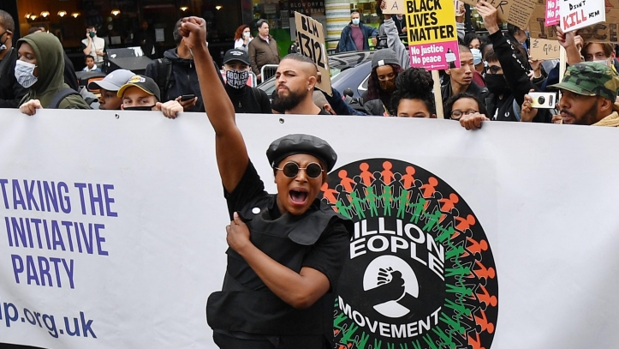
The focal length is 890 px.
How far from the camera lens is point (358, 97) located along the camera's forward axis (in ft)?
29.3

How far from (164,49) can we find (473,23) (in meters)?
7.37

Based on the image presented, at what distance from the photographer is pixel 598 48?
19.6 ft

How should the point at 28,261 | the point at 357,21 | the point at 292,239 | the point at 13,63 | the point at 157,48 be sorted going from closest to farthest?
the point at 292,239 → the point at 28,261 → the point at 13,63 → the point at 357,21 → the point at 157,48

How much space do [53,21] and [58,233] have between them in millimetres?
17241

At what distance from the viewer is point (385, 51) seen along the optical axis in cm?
641

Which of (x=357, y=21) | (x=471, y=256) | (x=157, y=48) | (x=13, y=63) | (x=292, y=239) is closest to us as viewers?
(x=292, y=239)

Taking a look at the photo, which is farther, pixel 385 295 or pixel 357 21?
pixel 357 21

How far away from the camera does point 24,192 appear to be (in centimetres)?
462

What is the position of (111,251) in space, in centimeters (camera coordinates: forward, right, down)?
(438, -98, 38)

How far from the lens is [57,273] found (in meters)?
4.53

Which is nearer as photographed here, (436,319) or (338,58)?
(436,319)

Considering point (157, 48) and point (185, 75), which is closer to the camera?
point (185, 75)

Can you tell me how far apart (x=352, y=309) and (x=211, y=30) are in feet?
61.2

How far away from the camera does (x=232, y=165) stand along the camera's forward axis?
10.1ft

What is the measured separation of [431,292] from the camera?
3619mm

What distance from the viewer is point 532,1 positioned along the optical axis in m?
4.86

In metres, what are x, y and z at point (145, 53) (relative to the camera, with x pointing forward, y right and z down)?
(20.44, -3.78, -2.78)

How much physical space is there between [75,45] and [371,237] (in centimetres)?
1811

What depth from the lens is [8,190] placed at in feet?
15.3

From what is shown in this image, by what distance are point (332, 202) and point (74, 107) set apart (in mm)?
2059

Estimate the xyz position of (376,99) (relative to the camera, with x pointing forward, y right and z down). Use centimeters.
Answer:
(628, 47, -53)

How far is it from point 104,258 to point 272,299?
1785mm
